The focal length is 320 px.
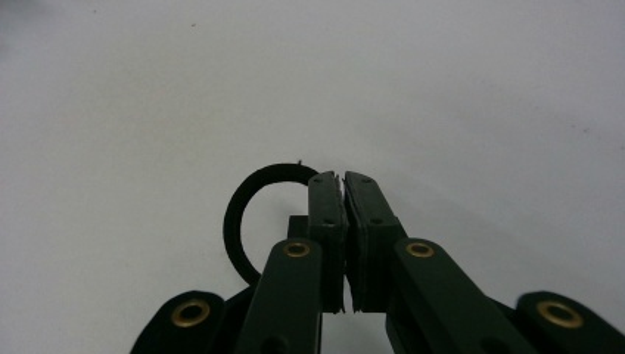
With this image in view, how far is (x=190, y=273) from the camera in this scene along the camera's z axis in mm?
146

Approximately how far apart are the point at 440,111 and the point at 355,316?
11.1cm

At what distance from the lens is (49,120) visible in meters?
0.212

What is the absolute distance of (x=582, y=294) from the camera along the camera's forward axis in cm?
11.9

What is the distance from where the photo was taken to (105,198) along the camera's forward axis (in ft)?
0.570

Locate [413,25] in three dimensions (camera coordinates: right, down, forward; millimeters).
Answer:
(64, -96, 202)

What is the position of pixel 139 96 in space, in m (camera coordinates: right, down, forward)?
(-0.113, -0.053, 0.210)

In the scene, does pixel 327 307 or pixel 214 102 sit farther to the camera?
pixel 214 102

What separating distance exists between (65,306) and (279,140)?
12.8 cm

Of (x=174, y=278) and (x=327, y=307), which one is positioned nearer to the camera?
(x=327, y=307)

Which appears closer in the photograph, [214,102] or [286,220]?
[286,220]

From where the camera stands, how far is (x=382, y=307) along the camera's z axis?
3.07 inches

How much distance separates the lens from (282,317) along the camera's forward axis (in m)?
0.052

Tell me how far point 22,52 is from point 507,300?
0.369 meters

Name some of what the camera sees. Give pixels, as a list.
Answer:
- black ring [254,214]

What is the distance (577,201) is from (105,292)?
0.214m

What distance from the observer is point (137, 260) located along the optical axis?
0.153m

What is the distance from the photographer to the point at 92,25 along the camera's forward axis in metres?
0.262
